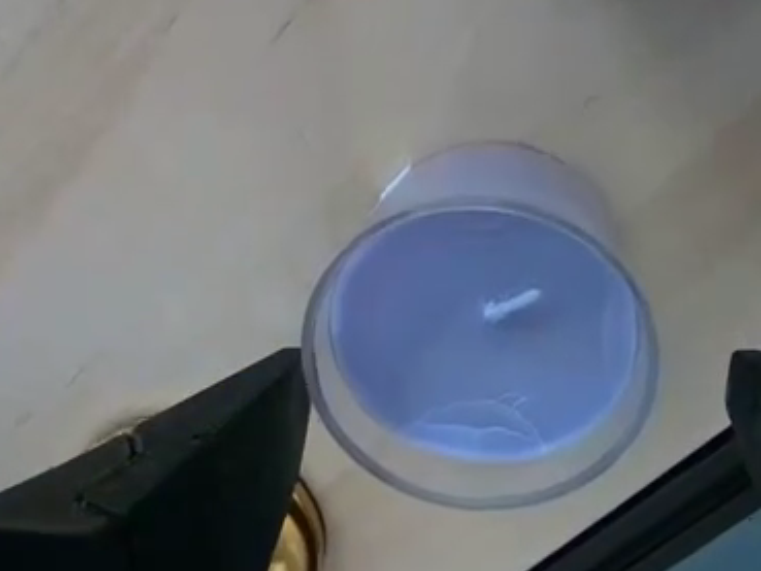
Prompt: Find the left/right offset of the candle near (x=481, y=351) relative to the tips of the gripper.
Response: 0.006 m left

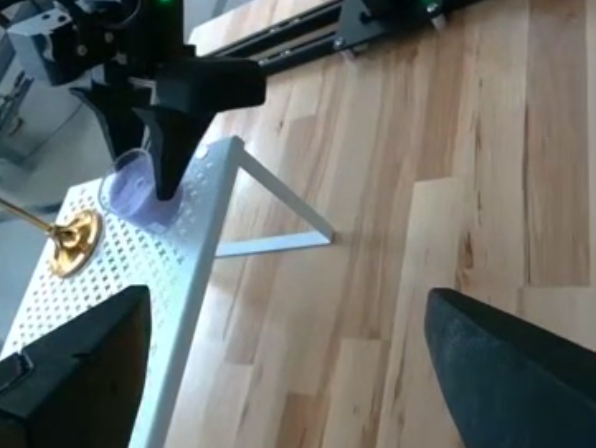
Prompt: Find the left/right offset of the pale lilac candle near (x=127, y=189) relative to the tips of the gripper.
Response: 0.095 m left

